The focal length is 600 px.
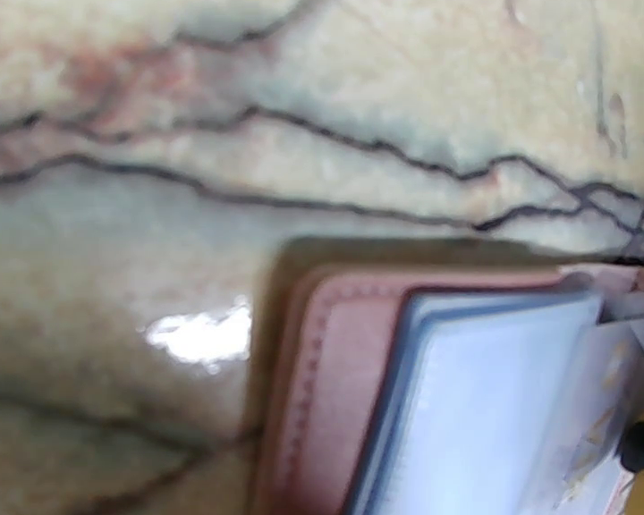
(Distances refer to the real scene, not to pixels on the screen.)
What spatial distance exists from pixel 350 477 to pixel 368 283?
0.099 ft

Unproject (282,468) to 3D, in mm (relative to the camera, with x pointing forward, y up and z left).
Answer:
(76, -28, 5)

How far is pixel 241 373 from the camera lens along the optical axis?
0.241 feet

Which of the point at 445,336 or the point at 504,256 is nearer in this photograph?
the point at 445,336

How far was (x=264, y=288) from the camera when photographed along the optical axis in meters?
0.07

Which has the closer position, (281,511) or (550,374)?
(281,511)

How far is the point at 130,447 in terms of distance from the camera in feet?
0.21

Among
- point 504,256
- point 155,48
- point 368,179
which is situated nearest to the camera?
point 155,48

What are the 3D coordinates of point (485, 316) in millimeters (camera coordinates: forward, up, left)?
(87, -9, -24)

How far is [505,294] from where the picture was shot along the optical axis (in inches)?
3.61

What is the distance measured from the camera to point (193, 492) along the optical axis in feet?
0.24

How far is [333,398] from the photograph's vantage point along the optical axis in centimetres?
7.7

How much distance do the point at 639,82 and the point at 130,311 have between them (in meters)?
0.12

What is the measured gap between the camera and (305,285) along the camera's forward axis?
0.236 ft

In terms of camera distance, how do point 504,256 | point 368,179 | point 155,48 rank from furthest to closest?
point 504,256, point 368,179, point 155,48

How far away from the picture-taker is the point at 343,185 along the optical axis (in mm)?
76

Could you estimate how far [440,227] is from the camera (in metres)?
0.09

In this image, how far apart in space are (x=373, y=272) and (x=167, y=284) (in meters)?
0.03

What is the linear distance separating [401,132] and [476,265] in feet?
0.10

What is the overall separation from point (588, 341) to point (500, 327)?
3.7 cm

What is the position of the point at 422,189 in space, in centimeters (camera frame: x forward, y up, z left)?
(8.5, 1.0, -1.4)

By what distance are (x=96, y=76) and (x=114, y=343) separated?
0.03m
